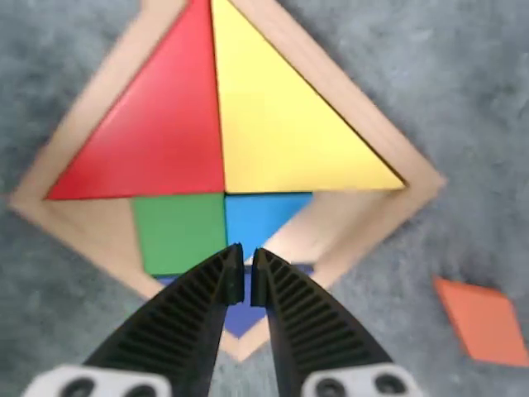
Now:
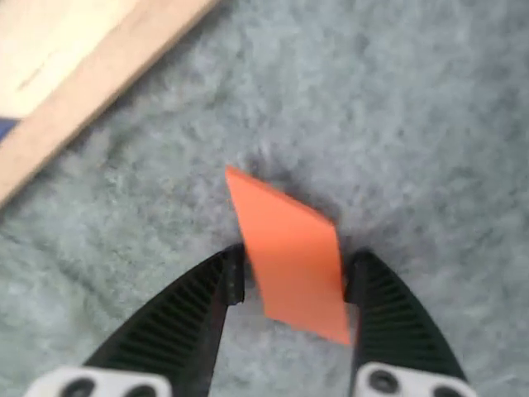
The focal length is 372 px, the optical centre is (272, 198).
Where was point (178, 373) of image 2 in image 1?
on the gripper
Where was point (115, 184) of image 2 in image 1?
[356, 291]
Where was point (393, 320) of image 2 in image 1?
on the gripper
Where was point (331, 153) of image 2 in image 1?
[493, 255]
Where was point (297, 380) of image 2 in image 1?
out of view
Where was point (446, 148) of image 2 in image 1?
out of view
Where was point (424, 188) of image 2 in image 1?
out of view
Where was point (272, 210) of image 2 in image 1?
[466, 298]
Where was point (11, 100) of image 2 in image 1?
[304, 254]
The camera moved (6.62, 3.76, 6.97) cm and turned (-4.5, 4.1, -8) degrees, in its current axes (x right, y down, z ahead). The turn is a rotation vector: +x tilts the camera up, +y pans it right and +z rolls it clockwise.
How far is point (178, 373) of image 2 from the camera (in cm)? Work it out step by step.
Match in image 1: it moves with the camera, so can't triangulate
Depth ≈ 7.9 cm
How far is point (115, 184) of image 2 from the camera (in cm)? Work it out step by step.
Match in image 1: (356, 291)
Lens distortion: small
With the camera's turn undone = (356, 291) rotated by (4.5, -4.1, 8) degrees = (316, 268)
Shift in x = 316 − 115 = 201 px
Pixels from centre = 316 − 272 = 44 px
Depth = (focal length × move right − pixels from centre × move ahead) ÷ shift = (372 × 6.62 − 44 × 6.97) ÷ 201 = (2462.64 − 306.68) ÷ 201 = 2155.96 ÷ 201 = 10.7 cm
